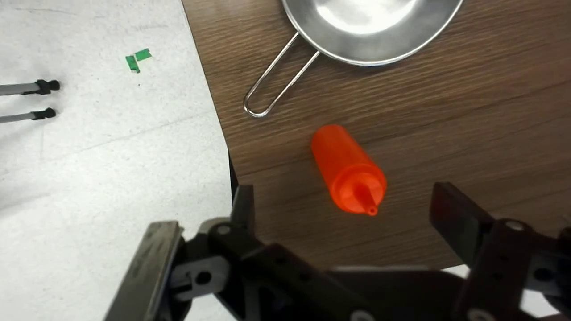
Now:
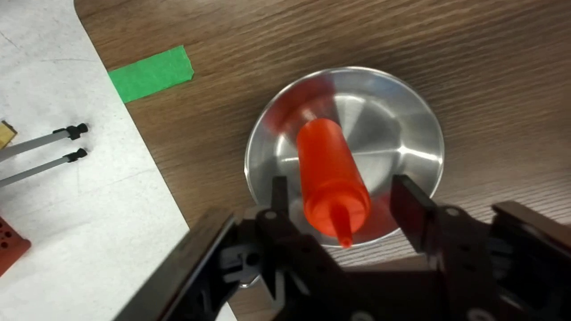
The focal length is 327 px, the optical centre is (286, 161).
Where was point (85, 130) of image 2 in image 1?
[57, 88]
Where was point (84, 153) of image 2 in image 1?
[53, 114]
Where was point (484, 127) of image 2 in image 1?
out of view
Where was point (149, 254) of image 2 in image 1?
[113, 234]
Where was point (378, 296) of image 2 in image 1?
on the gripper
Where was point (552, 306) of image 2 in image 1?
on the gripper
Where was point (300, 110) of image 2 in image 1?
out of view
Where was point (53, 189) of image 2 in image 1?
[11, 154]
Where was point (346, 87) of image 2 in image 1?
out of view
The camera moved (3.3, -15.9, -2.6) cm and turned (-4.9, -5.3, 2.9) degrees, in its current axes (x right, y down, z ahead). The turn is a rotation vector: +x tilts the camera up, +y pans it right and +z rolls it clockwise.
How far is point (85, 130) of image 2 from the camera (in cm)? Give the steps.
Match in image 1: (57, 88)
Lens distortion: small
With the camera's turn undone = (57, 88) rotated by (4.9, 5.3, -2.9) degrees = (91, 74)
Disparity in y = 74 - 130 = -56 px
Pixels from centre = 74 - 161 = -87 px
Depth = (focal length × move down - pixels from centre × move ahead) / disparity = (327 × (-15.9) - (-87) × (-2.6)) / (-56) = (-5199.3 - 226.2) / (-56) = -5425.5 / (-56) = 96.9 cm
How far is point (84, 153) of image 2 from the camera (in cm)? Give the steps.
Match in image 1: (53, 114)
Lens distortion: small
With the camera's turn undone = (53, 114) rotated by (4.9, 5.3, -2.9) degrees = (90, 99)
Disparity in y = 99 - 153 = -54 px
Pixels from centre = 99 - 161 = -62 px
Depth = (focal length × move down - pixels from centre × move ahead) / disparity = (327 × (-15.9) - (-62) × (-2.6)) / (-54) = (-5199.3 - 161.2) / (-54) = -5360.5 / (-54) = 99.3 cm
